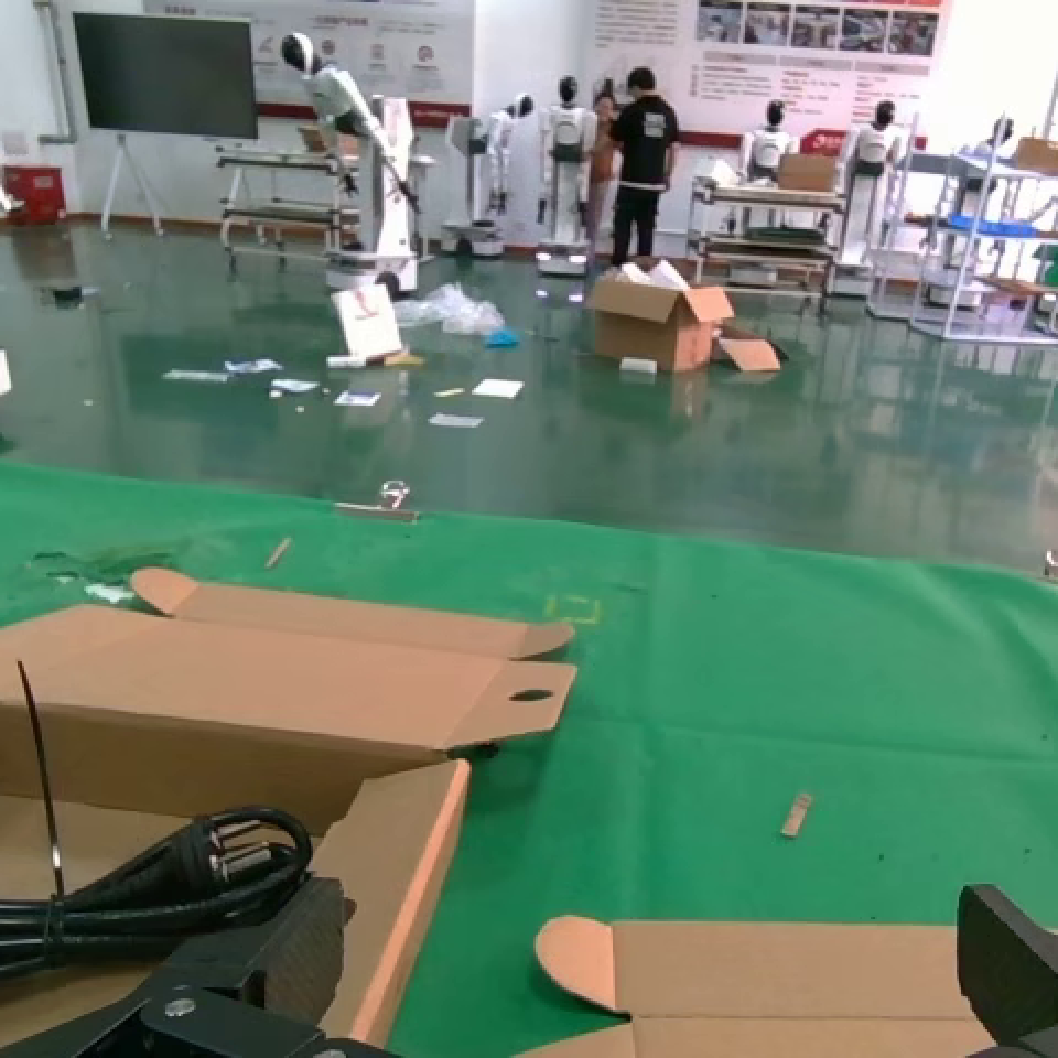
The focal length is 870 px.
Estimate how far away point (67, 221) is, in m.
5.878
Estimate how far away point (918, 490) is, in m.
3.028
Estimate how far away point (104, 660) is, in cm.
46.2
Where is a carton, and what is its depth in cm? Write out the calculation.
Location: (655, 325)
Edge pixels: (596, 321), (713, 331)
Apparent span = sqrt((713 - 596)^2 + (331 - 321)^2) = 117 px
Real span: about 57.2 cm
Distance from the camera = focal length * real span / apparent span = 870 * 57.2 / 117 = 425.3 cm
